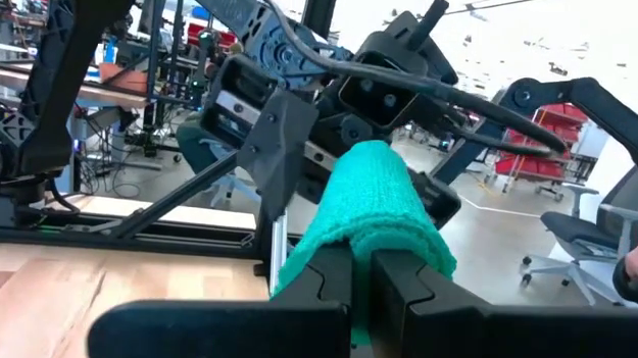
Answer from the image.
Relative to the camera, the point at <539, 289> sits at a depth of 241 cm.
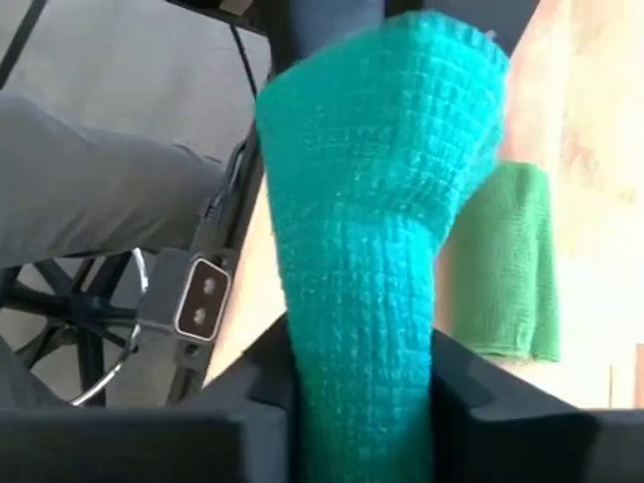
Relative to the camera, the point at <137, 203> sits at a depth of 49 cm.
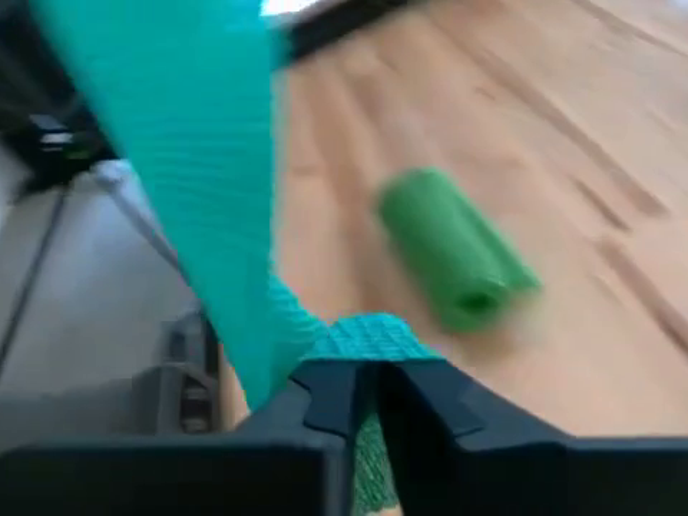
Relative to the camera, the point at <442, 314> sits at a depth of 24 cm.
